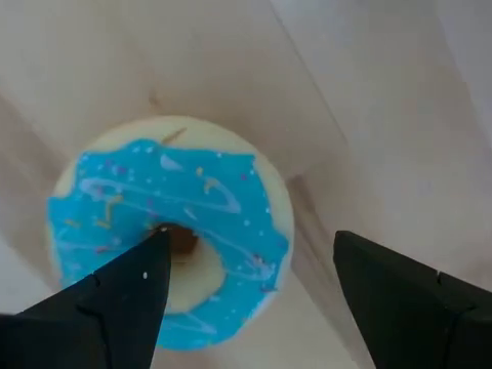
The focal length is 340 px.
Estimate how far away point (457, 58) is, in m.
0.111
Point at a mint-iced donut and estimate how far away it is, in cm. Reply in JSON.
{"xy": [169, 170], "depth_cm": 9.4}
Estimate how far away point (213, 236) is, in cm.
10.0
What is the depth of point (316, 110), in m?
0.116
